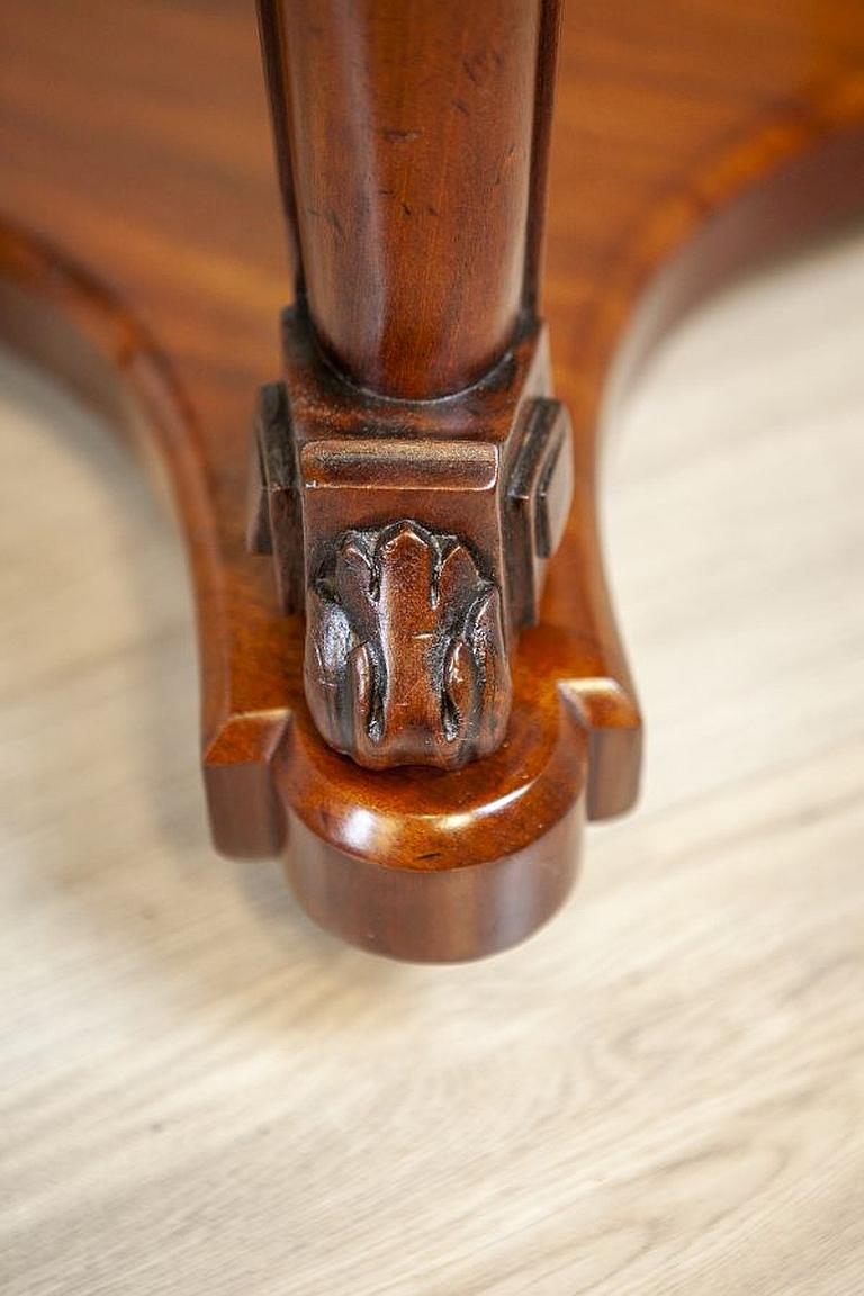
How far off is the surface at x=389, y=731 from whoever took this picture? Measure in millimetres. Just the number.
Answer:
605
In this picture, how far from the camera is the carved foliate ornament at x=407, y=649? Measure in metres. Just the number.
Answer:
0.600
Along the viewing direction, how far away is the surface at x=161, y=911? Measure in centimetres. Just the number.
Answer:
69.7
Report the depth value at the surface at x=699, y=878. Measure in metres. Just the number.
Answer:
0.707
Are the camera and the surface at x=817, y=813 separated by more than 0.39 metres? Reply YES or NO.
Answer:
YES
